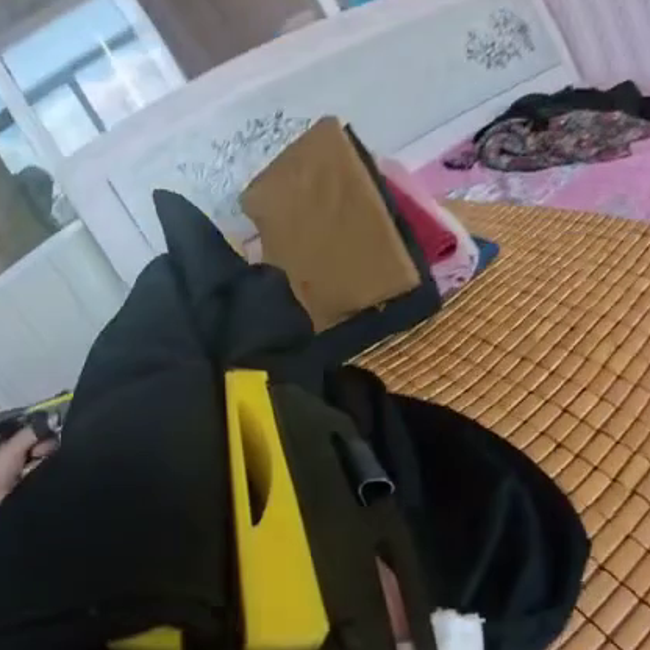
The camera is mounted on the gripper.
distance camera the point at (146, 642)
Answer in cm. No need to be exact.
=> 5
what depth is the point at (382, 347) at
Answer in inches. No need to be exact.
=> 25
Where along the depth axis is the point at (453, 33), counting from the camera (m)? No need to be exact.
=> 1.41
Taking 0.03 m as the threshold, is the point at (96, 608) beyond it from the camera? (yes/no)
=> yes
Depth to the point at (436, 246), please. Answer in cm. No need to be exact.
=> 70
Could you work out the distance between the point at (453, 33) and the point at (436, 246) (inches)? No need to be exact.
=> 48
